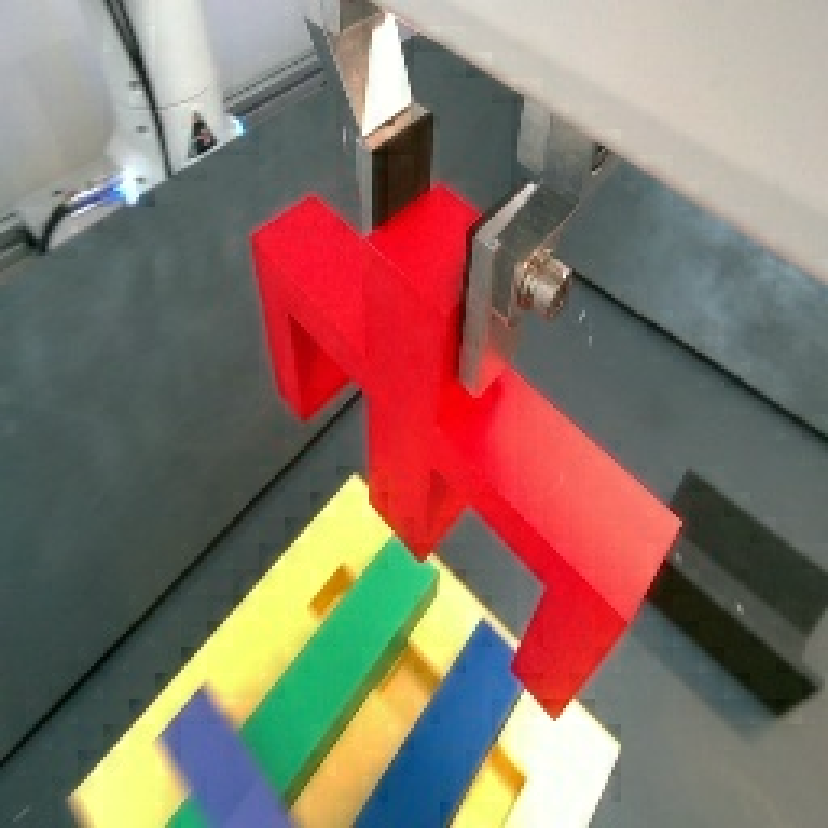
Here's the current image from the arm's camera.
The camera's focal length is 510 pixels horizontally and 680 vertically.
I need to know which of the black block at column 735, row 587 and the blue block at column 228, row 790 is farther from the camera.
black block
